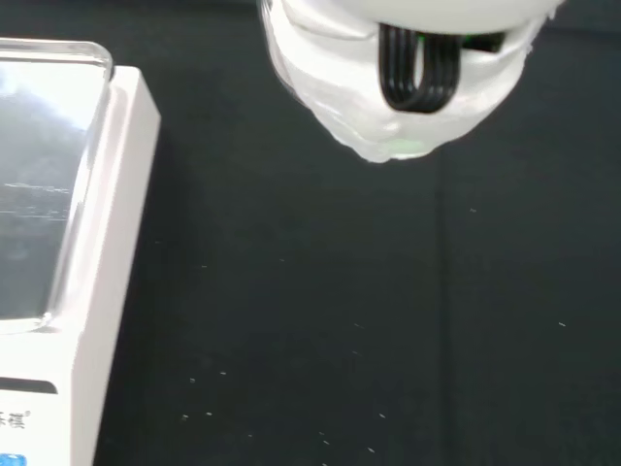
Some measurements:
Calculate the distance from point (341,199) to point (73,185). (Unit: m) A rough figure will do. Roughly 0.16 m.
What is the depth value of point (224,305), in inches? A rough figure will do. 14 in or so.
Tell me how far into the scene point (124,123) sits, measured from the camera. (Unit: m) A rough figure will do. Close to 0.34 m.
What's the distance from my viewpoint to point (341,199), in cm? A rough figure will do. About 37 cm from the camera.
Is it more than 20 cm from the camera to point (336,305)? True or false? true
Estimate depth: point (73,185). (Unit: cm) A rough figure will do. Roughly 30 cm.
